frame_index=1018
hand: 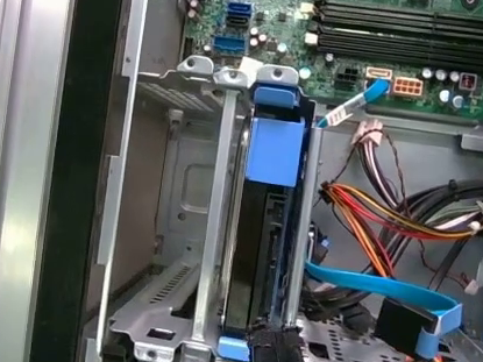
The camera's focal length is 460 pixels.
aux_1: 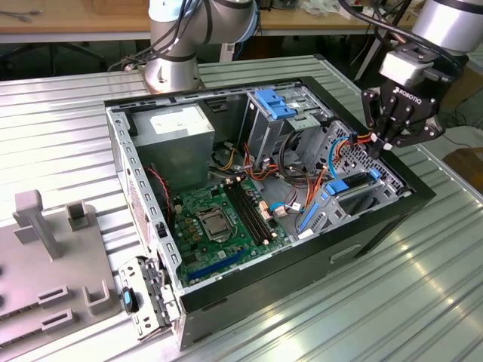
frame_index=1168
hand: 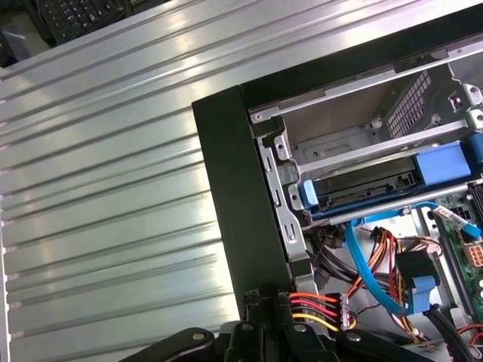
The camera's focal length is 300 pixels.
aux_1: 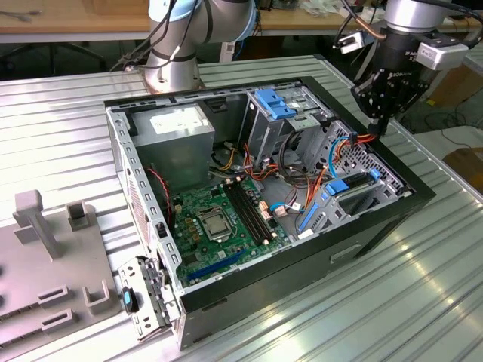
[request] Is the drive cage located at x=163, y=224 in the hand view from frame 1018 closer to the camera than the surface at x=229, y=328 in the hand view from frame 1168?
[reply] no
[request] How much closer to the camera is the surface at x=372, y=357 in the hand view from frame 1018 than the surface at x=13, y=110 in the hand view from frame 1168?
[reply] 203 mm
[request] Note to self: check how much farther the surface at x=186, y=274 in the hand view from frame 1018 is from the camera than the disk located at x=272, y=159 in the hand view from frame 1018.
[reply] 122 mm
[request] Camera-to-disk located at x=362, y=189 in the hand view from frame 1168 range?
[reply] 194 mm
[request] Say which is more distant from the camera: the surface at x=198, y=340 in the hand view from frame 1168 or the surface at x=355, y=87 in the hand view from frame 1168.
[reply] the surface at x=355, y=87 in the hand view from frame 1168
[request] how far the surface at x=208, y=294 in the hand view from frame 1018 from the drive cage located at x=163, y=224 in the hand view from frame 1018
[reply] 163 mm
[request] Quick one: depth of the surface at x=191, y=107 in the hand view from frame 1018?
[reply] 324 mm
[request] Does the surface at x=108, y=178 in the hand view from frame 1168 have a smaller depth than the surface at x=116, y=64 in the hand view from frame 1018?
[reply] no
